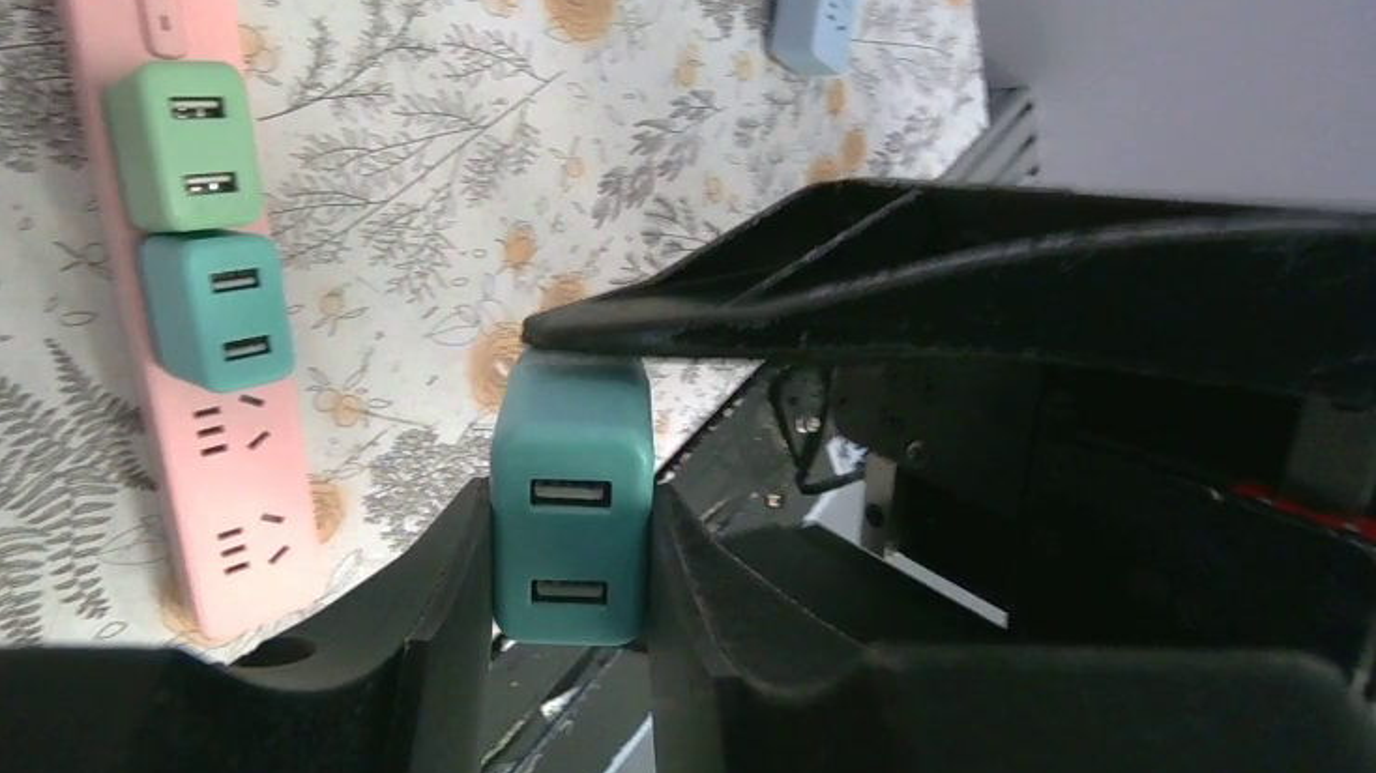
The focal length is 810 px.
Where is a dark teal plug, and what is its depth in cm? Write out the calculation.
Location: (210, 272)
Opposite edges: (204, 232), (230, 389)
Apparent size = sqrt((230 - 204)^2 + (389 - 232)^2) = 159 px
Physical size ≈ 4.1 cm
Depth = focal length * physical size / apparent size = 810 * 4.1 / 159 = 20.9 cm
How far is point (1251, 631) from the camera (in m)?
0.121
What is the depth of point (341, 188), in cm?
29.8
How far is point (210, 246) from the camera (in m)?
0.202
